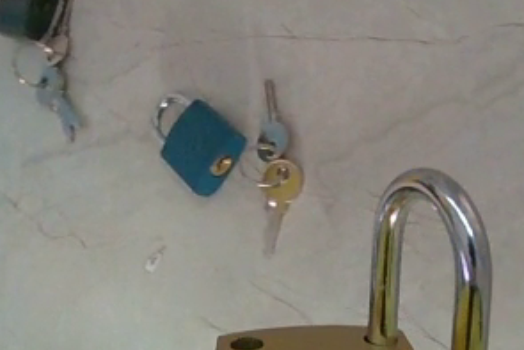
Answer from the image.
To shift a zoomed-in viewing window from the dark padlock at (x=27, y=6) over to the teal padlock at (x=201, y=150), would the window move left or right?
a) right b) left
a
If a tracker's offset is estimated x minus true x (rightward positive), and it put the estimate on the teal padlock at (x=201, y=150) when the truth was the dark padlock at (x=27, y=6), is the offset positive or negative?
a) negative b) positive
b
